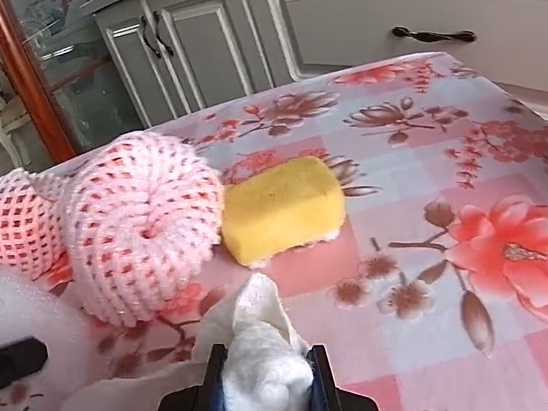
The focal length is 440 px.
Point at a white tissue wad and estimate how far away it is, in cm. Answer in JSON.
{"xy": [262, 402], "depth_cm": 10.2}
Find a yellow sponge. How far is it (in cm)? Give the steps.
Position in the image: (283, 208)
Edges: (221, 231), (342, 187)
Size in pixels = √((342 − 221)² + (231 − 187)²) = 129 px
Real size ≈ 6.8 cm
Distance from the camera = focal length × real size / size in pixels = 440 × 6.8 / 129 = 23.2 cm
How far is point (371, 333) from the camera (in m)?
0.18
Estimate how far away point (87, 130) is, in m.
1.54
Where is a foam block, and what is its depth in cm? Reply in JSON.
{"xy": [8, 310], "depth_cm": 20.4}
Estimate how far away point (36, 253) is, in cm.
27.6
